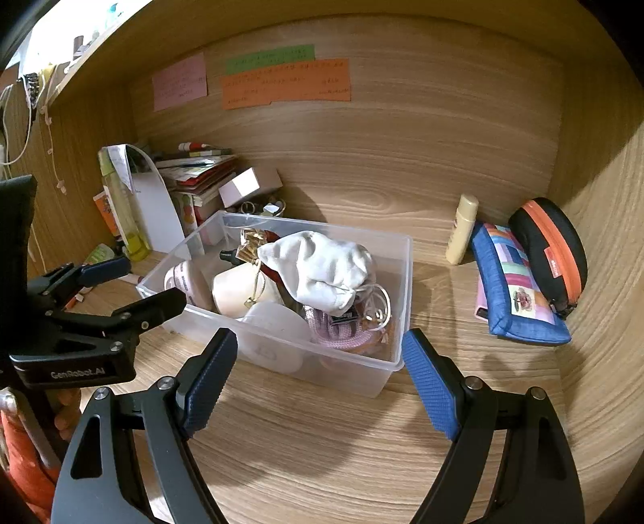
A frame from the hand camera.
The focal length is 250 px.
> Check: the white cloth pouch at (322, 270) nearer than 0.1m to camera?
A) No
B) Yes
A)
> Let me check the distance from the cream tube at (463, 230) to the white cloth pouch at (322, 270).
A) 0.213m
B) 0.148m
A)
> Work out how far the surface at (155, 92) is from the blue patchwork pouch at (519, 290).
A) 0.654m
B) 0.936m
A)
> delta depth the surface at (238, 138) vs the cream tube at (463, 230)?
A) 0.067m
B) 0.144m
A)
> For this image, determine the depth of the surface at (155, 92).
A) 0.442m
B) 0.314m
B)
